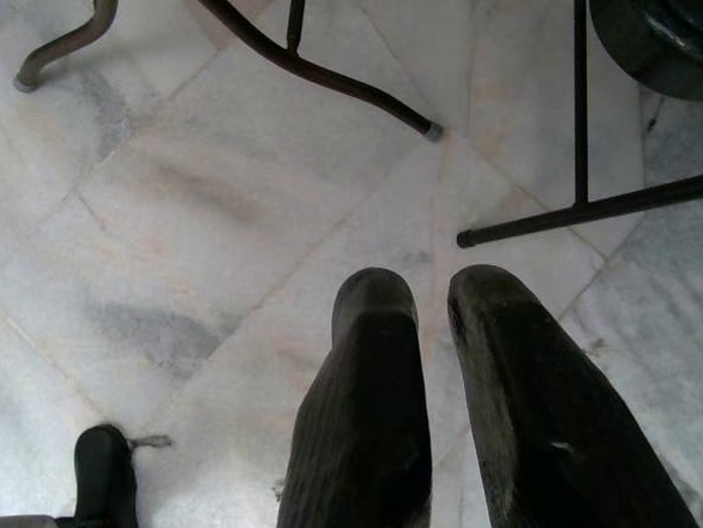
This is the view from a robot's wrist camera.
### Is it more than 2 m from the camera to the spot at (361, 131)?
no

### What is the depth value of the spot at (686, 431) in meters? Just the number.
0.646

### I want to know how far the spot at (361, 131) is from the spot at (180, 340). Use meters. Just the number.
0.397

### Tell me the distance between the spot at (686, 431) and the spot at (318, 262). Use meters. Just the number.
0.559

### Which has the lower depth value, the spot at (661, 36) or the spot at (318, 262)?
spot at (661, 36)

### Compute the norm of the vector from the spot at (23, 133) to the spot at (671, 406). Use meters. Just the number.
1.017

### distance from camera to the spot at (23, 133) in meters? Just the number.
0.727

